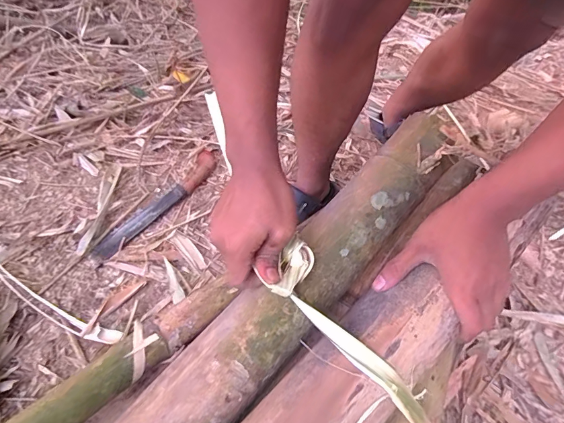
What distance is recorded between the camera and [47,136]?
84.0 centimetres

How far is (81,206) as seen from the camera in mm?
725

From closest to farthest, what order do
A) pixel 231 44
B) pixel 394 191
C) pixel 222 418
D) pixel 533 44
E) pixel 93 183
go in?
1. pixel 231 44
2. pixel 222 418
3. pixel 394 191
4. pixel 533 44
5. pixel 93 183

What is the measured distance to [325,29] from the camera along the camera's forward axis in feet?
1.36

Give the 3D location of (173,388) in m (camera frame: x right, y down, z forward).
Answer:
(-0.097, 0.157, 0.332)

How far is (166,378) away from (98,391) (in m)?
0.06

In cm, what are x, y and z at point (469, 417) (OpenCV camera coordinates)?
(27.9, 30.8, 57.7)

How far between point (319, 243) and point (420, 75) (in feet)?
1.56

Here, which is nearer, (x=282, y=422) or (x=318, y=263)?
(x=282, y=422)

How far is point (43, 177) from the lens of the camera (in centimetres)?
76.5

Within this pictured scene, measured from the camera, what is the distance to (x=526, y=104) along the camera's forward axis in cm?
116.3

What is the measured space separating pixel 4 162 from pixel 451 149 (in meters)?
0.86

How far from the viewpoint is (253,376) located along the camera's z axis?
347mm

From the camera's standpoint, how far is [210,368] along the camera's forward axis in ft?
1.11

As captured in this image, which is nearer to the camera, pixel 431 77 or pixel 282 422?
pixel 282 422

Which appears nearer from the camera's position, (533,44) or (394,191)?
(394,191)

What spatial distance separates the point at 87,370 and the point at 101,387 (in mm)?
21

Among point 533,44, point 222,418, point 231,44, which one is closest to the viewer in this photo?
point 231,44

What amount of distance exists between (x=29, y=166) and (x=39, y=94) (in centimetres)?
34.9

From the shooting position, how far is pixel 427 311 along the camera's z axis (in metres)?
0.37

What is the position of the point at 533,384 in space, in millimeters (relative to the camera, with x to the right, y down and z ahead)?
(402, 277, 622)

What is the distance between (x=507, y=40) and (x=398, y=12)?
191 millimetres

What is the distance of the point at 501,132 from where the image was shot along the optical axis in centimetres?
94.8
